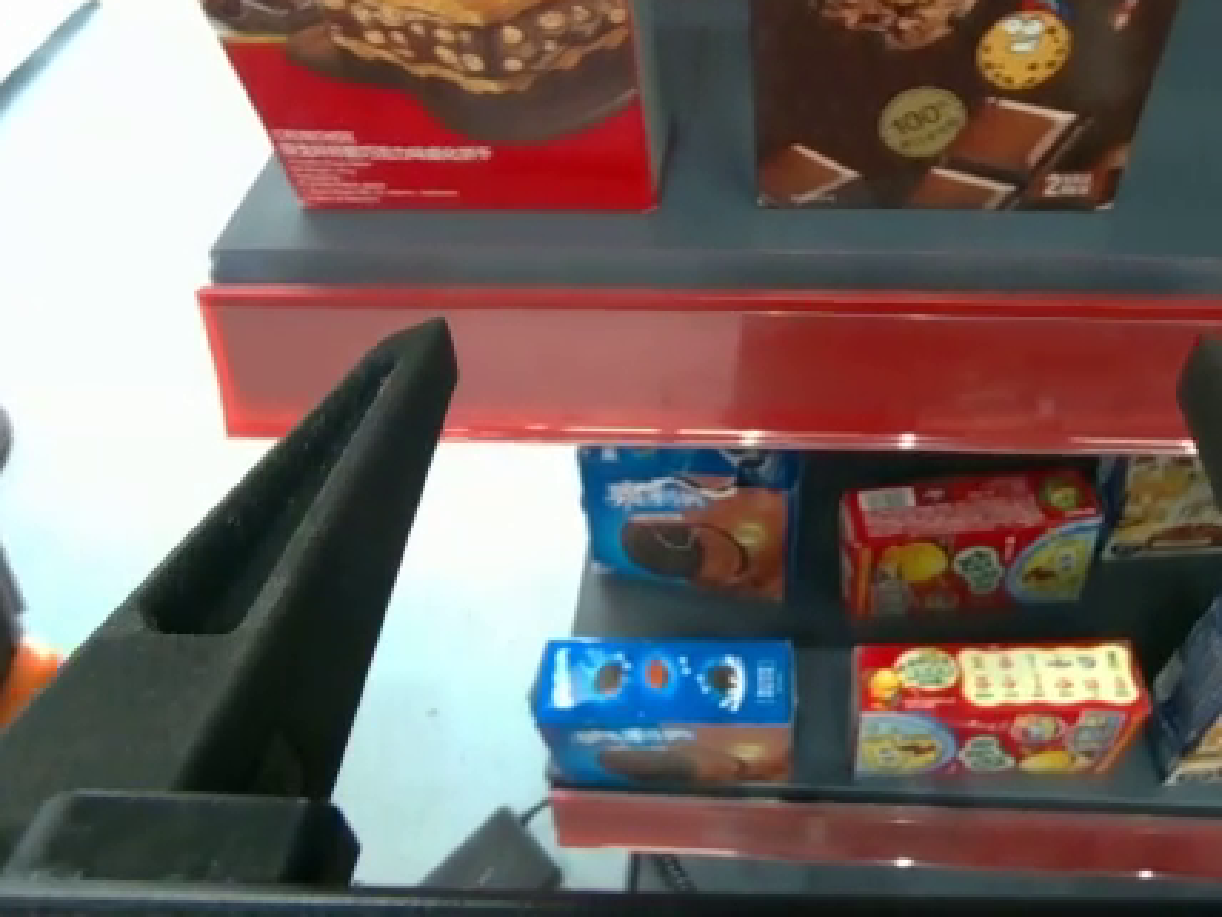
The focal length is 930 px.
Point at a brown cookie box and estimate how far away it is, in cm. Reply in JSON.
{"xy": [972, 32], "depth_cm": 20.3}
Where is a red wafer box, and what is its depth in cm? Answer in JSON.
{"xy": [443, 32], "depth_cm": 20.7}
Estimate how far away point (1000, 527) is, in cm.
54.4
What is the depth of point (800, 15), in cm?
20.3
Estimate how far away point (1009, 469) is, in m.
0.58
